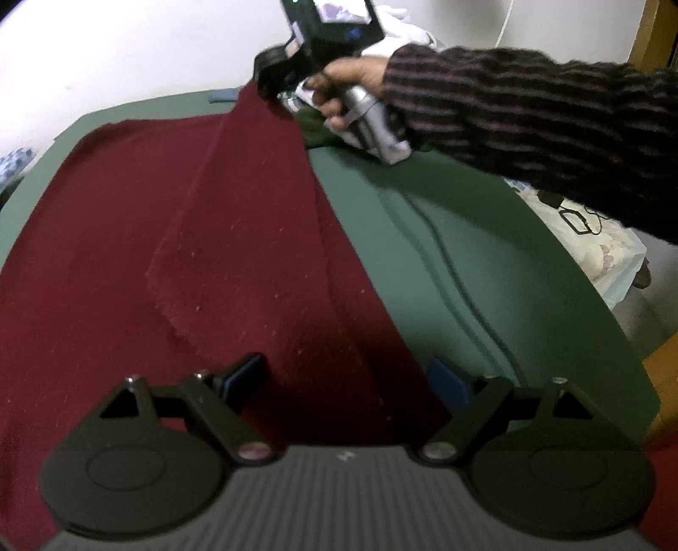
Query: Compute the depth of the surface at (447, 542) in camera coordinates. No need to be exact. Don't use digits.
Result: three centimetres
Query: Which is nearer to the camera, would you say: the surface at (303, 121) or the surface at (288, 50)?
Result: the surface at (288, 50)
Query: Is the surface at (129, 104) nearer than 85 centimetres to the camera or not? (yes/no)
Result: yes
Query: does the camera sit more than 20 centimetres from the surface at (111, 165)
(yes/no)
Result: yes
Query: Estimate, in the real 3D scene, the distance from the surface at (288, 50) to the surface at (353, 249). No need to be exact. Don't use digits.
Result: twenty-one centimetres
